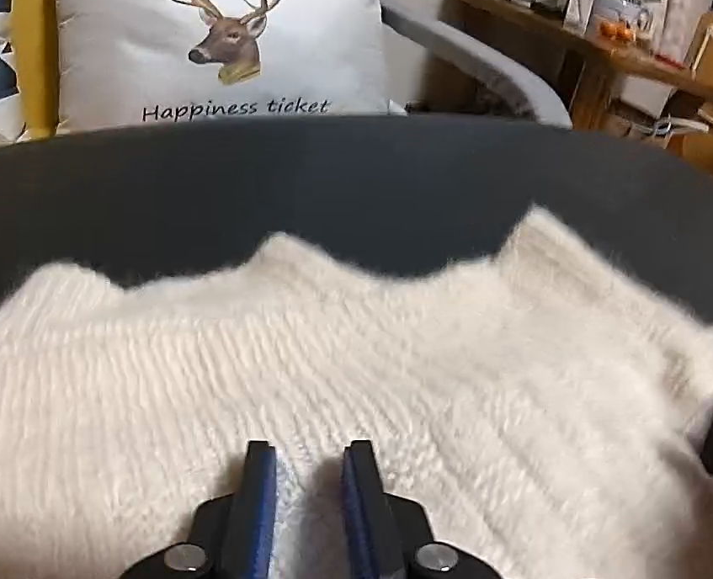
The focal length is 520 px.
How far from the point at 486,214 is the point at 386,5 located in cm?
70.6

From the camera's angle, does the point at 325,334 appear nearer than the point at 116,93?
Yes

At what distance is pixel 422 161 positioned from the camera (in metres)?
0.337

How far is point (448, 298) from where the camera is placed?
0.640ft

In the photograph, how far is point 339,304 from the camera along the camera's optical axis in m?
0.186

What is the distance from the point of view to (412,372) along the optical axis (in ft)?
0.529

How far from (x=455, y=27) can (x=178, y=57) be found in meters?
0.889

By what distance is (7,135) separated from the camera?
593 millimetres

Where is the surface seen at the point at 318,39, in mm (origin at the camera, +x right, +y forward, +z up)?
(-49, 709, 375)

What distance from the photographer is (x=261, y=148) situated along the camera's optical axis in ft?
1.037

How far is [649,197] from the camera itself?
0.384 metres

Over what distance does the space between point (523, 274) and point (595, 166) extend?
259 millimetres

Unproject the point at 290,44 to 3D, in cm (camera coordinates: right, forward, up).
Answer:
(-8.7, 68.8, 35.8)

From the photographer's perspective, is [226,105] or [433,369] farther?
[226,105]

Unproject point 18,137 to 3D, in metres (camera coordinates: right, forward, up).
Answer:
(-0.483, 0.613, 0.234)

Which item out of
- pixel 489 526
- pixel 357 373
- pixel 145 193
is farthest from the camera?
pixel 145 193

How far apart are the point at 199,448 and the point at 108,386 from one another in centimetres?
3.8

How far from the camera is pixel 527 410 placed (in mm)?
151

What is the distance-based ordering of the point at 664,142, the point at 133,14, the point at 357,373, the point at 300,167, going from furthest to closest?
the point at 664,142, the point at 133,14, the point at 300,167, the point at 357,373

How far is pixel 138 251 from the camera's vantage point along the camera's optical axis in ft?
0.740

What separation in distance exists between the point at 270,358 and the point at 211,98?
2.003 ft

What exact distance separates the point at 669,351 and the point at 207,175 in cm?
25.2

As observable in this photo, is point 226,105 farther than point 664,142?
No
